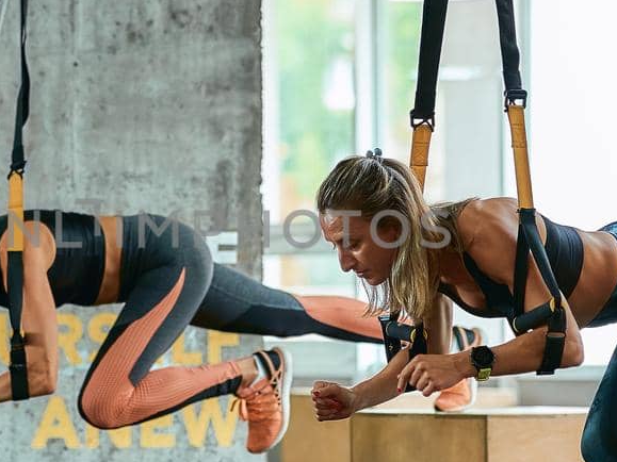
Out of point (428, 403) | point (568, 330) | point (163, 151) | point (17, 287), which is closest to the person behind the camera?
point (568, 330)

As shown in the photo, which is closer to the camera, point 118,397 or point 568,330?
point 568,330

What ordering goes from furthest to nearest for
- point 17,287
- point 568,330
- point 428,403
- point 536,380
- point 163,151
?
point 536,380
point 428,403
point 163,151
point 17,287
point 568,330

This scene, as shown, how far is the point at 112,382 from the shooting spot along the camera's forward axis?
7.04 metres

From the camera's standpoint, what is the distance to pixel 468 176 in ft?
50.6

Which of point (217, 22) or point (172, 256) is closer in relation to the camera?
point (172, 256)

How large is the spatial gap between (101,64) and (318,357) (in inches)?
268

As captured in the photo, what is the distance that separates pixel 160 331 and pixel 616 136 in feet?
24.7

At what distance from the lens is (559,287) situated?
18.3 ft

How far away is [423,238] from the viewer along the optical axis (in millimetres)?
5605

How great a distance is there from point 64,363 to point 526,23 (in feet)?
19.6

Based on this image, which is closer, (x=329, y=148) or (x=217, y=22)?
(x=217, y=22)

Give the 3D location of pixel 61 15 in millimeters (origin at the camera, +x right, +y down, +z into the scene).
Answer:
(-1038, -906, 9686)

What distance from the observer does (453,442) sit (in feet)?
30.0

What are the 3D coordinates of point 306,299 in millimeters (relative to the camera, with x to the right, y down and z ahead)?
(-7, 225, 7587)

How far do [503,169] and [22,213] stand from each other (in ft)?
29.0

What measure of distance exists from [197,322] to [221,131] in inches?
94.4

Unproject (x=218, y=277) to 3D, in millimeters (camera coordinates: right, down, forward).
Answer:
(-298, 154, 7694)

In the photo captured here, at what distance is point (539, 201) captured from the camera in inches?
590

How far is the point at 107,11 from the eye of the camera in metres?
9.76

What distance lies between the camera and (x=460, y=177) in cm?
1548

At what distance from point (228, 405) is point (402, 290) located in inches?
175

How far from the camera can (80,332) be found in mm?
9663
